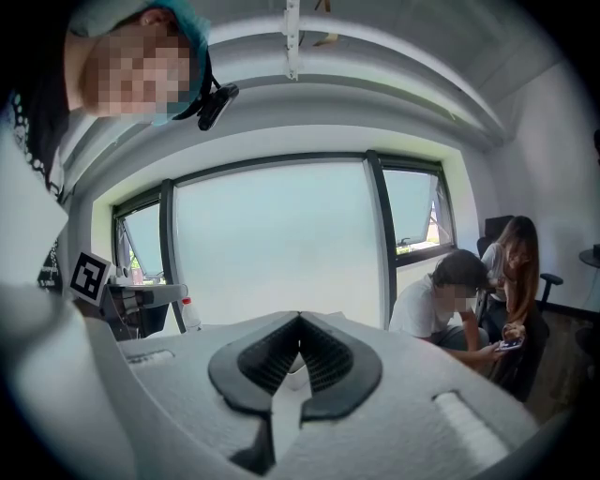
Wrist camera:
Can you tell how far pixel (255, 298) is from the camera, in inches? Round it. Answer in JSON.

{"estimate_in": 38}

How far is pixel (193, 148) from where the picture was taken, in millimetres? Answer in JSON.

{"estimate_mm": 632}

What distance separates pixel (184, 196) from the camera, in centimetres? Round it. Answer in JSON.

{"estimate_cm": 94}

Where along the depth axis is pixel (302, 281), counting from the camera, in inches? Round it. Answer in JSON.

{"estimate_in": 39}

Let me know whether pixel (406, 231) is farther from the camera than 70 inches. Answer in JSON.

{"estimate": false}

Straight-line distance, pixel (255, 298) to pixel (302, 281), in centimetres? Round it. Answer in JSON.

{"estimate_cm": 37}

